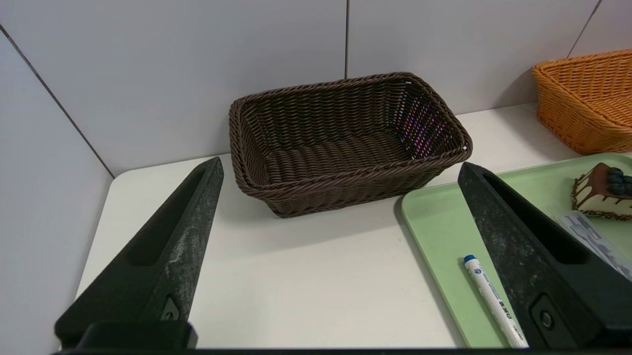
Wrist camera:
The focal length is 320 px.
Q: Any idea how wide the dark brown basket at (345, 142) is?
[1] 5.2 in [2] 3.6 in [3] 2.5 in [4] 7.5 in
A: [4] 7.5 in
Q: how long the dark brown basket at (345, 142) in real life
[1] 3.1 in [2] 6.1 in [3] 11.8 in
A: [3] 11.8 in
